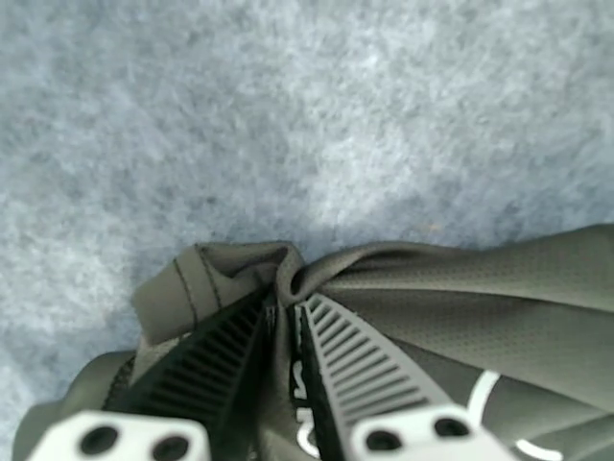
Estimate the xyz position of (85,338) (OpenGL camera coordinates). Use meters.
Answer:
(-0.071, -0.037, -0.146)

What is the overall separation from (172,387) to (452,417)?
0.05 m

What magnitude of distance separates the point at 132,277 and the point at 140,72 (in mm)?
61

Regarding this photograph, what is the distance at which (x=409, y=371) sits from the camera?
91 millimetres

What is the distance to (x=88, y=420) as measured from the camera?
7.3 centimetres

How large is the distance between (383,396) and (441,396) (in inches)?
0.43

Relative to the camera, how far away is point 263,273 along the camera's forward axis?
0.13m

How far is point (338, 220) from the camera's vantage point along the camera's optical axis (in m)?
0.13

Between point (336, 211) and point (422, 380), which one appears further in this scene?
point (336, 211)

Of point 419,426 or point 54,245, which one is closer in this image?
point 419,426

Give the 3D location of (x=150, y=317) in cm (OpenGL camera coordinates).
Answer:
(-4.2, -2.6, -12.4)

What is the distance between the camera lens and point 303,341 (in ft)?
0.38

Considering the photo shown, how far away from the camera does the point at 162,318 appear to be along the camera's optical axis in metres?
0.12

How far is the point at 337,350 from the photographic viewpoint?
0.10 meters

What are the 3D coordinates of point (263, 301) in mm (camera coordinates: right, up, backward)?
(-10, -21, -122)

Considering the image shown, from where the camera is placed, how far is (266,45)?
0.11m

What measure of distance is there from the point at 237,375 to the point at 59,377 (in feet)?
0.31

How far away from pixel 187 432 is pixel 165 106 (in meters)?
0.08

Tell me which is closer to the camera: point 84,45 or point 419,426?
point 419,426

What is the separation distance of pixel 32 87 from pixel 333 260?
0.302 ft

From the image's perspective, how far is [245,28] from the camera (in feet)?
0.36
